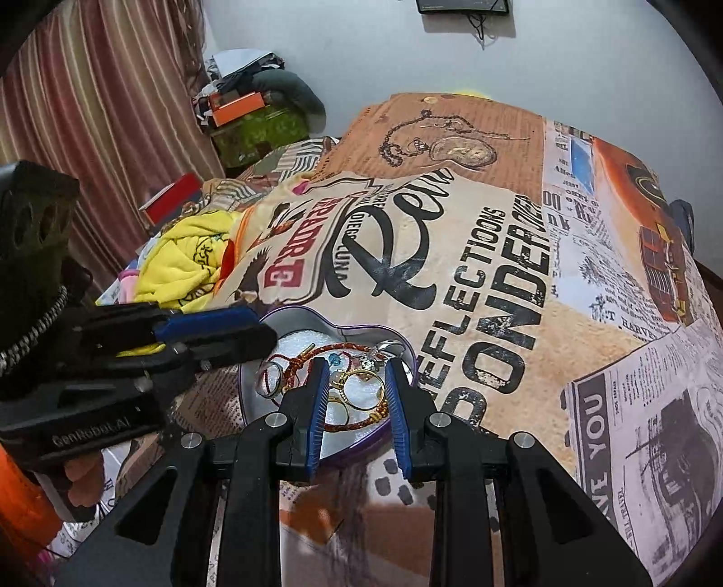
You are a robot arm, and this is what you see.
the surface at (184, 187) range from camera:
99.4 cm
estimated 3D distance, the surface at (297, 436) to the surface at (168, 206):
124.8 cm
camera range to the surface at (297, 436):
7.4 cm
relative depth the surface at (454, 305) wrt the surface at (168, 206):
-77.0 cm
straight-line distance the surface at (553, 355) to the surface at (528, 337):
2.2 cm
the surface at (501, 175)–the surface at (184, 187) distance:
119.6 cm
